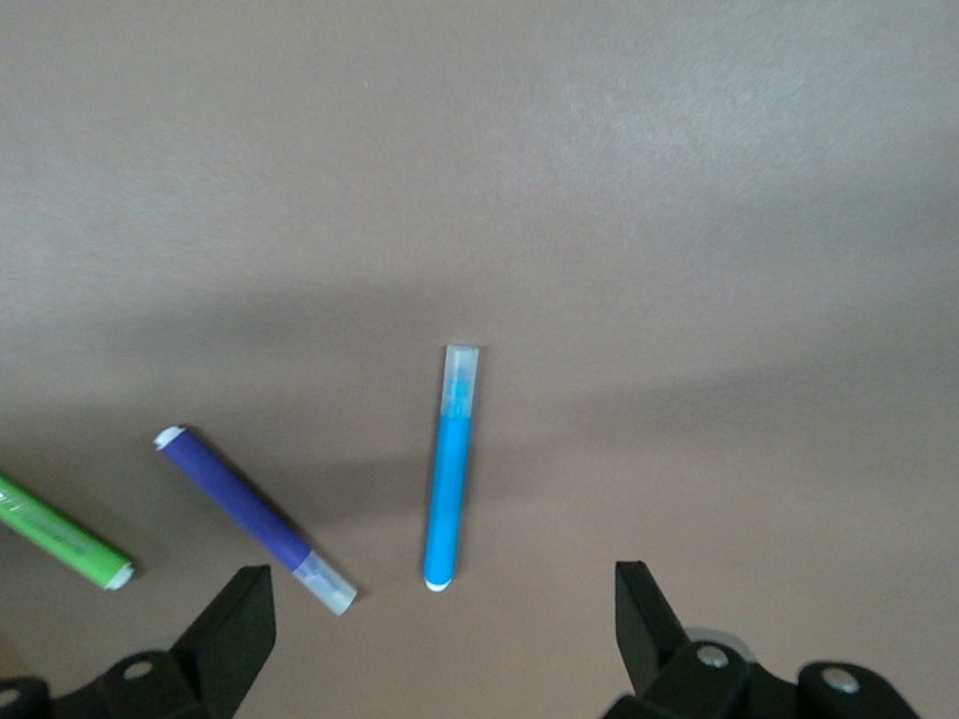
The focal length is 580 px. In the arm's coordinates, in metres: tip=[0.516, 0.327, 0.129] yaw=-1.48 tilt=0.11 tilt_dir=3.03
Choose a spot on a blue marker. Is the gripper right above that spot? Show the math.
Blue marker: pixel (453, 469)
Going straight down, the gripper lands at: (464, 423)
Offset right in the picture: about -0.005 m
Offset up in the picture: about -0.024 m
Picture right, in the arm's axes = (cos(yaw), sin(yaw)) = (cos(-1.48), sin(-1.48)) = (0.091, -0.996)
Picture up, in the arm's axes = (-sin(yaw), cos(yaw)) = (0.996, 0.091)
Move = offset right * picture right + offset up * picture up = -0.005 * (0.091, -0.996) + (-0.024) * (0.996, 0.091) = (-0.024, 0.003) m
New position = tip + move = (0.516, 0.327) + (-0.024, 0.003) = (0.492, 0.330) m
Distance to move = sqrt((-0.024)^2 + 0.003^2) = 0.024 m
Lined up (within 0.02 m)? 0.024 >= 0.02, so no
